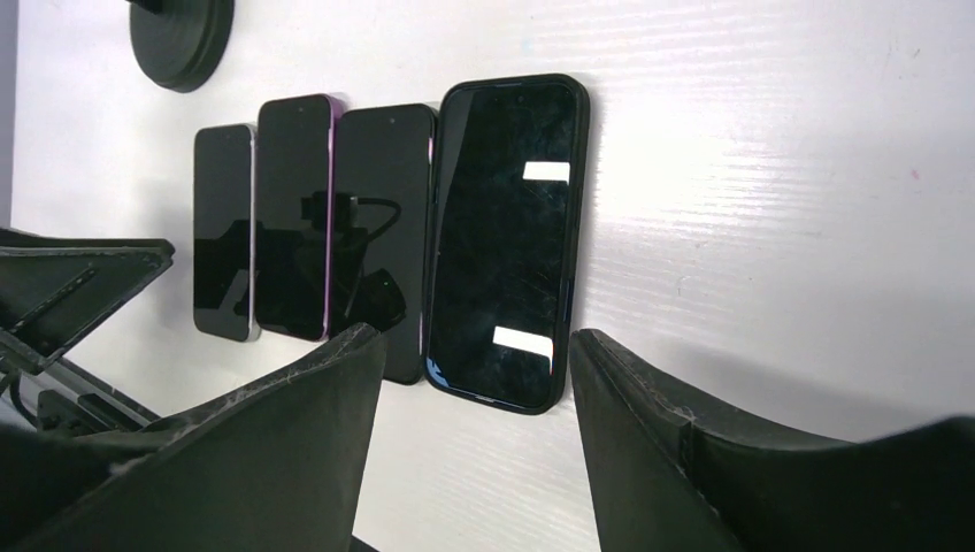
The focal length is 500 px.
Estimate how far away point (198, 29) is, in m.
0.340
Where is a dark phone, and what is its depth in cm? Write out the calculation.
Position in the image: (509, 169)
Opposite edges: (490, 403), (516, 79)
Size in the image = √((516 − 490)² + (403 − 79)²) = 325 px
Real size ≈ 15.0 cm
Depth = focal length × real size / size in the image = 500 × 15.0 / 325 = 23.1 cm
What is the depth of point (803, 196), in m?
0.178
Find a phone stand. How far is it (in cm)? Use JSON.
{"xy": [177, 28], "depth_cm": 34.9}
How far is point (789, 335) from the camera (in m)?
0.182
